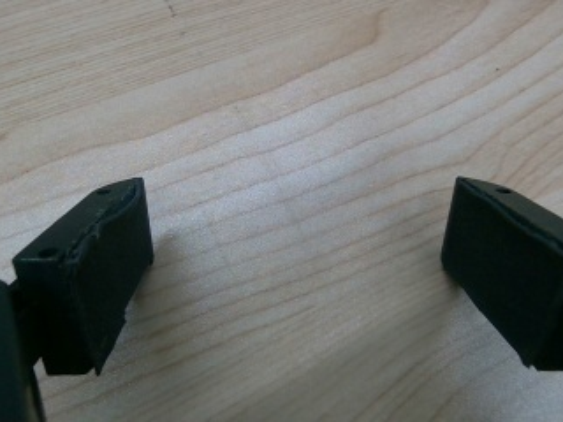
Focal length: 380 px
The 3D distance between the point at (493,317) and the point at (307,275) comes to 4 cm.
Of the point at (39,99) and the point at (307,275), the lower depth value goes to the point at (307,275).
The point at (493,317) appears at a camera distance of 8 cm.
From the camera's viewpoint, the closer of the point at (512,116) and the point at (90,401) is the point at (90,401).
